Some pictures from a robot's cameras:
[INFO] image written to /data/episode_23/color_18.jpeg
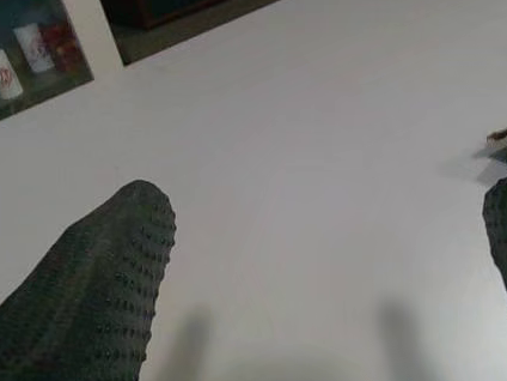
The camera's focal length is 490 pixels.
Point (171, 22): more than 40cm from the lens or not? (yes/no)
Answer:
Yes.
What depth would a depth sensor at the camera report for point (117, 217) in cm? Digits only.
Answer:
8.2
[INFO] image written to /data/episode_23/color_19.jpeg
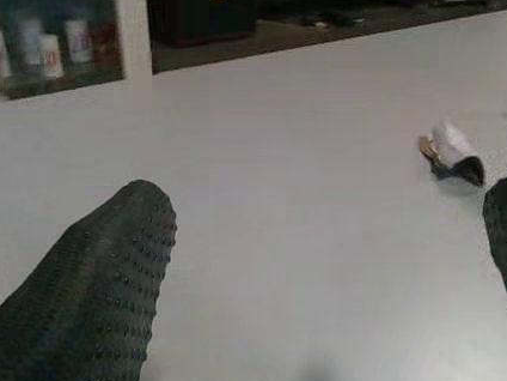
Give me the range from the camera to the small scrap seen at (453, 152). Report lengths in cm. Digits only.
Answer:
37.8
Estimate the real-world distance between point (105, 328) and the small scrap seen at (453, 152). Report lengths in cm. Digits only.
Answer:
36.1
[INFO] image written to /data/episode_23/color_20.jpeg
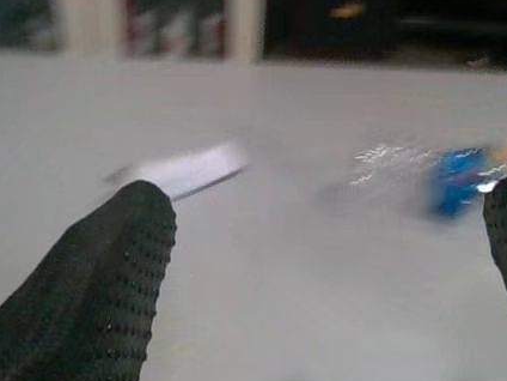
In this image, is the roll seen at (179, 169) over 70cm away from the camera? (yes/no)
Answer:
No.
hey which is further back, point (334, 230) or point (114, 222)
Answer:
point (334, 230)
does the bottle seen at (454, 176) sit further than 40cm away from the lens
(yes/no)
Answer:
No.
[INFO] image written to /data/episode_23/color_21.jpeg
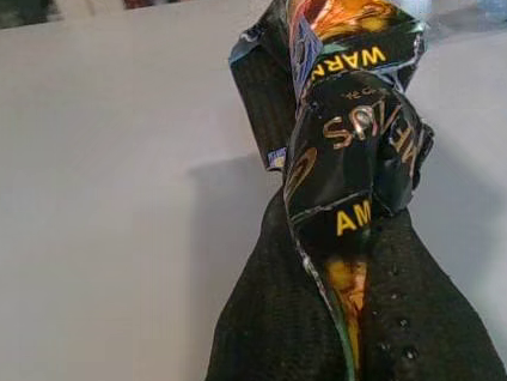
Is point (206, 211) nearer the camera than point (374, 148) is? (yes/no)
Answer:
No.
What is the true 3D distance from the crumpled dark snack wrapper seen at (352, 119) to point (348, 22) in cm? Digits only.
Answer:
3.1
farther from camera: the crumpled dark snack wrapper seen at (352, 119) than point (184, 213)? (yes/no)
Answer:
No.
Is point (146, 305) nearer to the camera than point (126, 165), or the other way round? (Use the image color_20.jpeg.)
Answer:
point (146, 305)
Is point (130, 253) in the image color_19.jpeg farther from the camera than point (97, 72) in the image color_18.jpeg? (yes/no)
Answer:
No.
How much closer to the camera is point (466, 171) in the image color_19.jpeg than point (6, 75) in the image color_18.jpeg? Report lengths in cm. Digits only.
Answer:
47.6
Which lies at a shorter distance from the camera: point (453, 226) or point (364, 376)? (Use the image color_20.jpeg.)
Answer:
point (364, 376)
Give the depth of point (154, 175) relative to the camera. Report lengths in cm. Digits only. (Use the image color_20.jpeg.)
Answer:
34.7
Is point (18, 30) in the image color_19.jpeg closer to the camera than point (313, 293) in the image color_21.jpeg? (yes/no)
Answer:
No.
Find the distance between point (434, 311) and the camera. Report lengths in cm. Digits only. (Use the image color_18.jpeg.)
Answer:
19.5
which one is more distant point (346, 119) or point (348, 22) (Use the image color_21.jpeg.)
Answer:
point (348, 22)
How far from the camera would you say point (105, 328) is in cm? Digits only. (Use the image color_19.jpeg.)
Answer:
6.9
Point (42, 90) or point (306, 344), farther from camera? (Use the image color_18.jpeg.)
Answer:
point (42, 90)
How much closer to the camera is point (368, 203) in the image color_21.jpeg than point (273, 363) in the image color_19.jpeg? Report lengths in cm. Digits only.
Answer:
16.3
